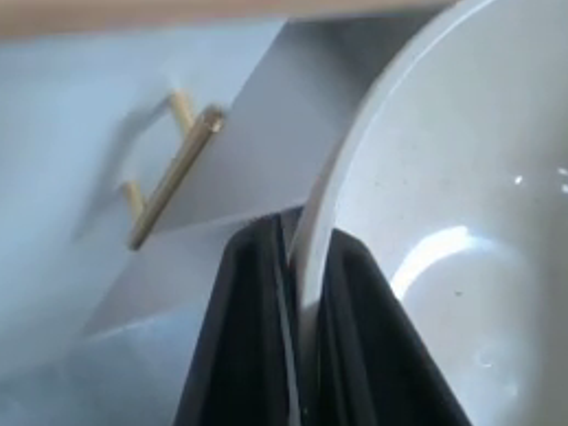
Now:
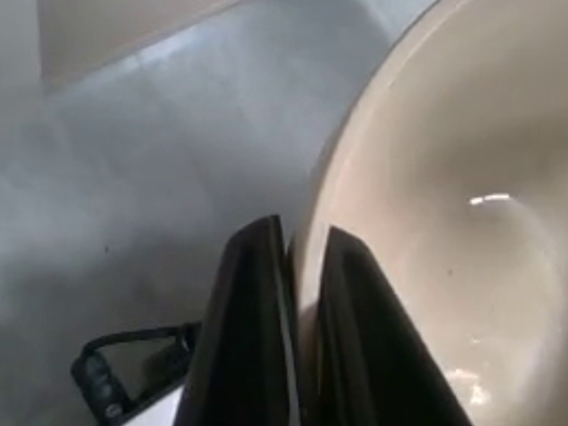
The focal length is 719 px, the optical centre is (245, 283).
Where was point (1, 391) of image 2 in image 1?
out of view
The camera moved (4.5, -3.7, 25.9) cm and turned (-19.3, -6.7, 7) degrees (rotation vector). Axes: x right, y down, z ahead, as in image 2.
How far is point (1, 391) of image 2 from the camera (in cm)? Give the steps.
Same point in image 1: out of view, so can't triangulate
Depth by eye ≈ 66.0 cm
